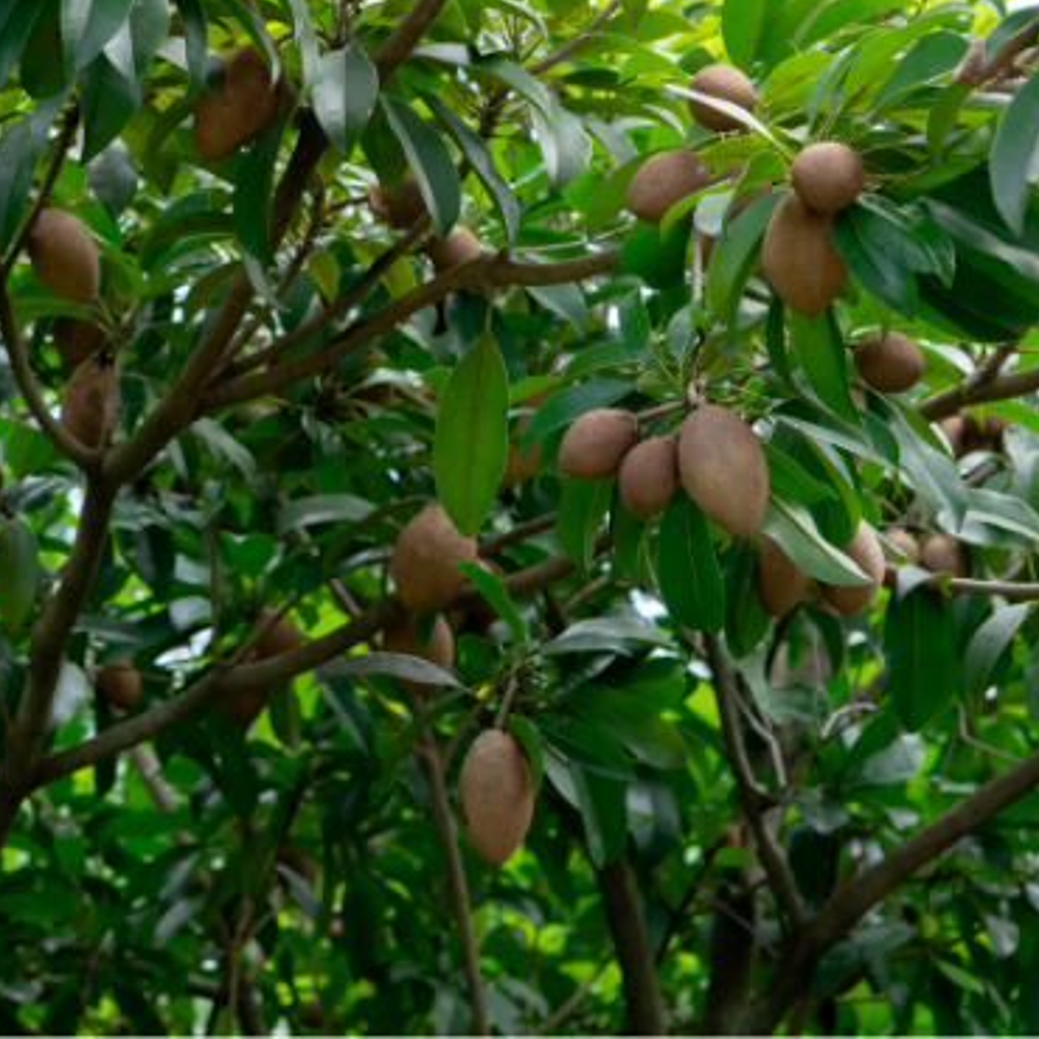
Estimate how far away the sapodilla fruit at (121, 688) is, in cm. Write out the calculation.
Edge pixels: (122, 658), (122, 712)
Actual size ≈ 7.5 cm
Apparent size = 712 - 658 = 54 px
Focal length ≈ 1540 px
Distance = focal length × actual size / apparent size = 1540 × 7.5 / 54 = 213.9 cm
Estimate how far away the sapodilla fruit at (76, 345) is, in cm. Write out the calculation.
Edge pixels: (52, 339), (106, 339)
Actual size ≈ 6.6 cm
Apparent size = 106 - 52 = 54 px
Distance = focal length × actual size / apparent size = 1540 × 6.6 / 54 = 188.2 cm
